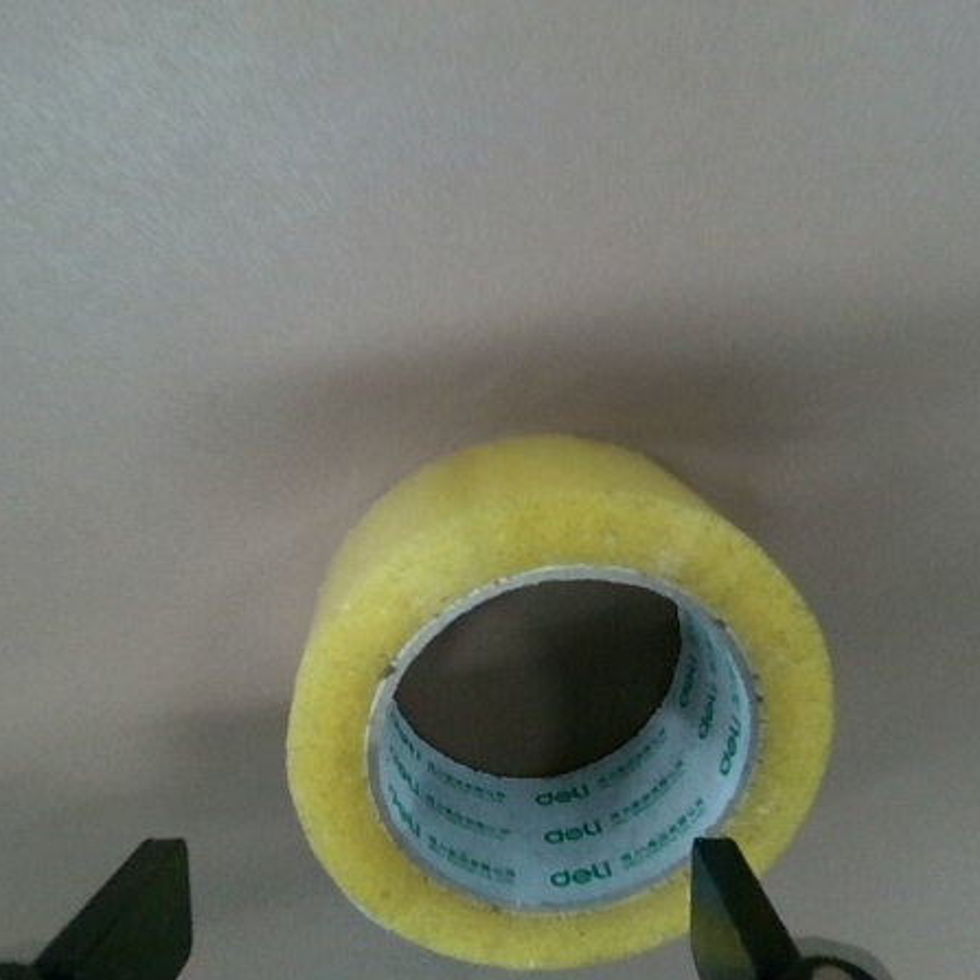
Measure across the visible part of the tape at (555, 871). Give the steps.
Actual span ~ 10.4 cm
Edge pixels: (310, 638), (819, 782)
Span in pixels = sqrt((819 - 310)**2 + (782 - 638)**2) = 529 px
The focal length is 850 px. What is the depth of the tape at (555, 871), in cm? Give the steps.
Distance from the camera = focal length * actual span / span in pixels = 850 * 10.4 / 529 = 16.7 cm
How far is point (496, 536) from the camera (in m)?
0.14
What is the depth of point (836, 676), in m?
0.22
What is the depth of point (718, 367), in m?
0.19
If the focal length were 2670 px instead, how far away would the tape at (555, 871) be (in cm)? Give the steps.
Distance from the camera = focal length * actual span / span in pixels = 2670 * 10.4 / 529 = 52.5 cm
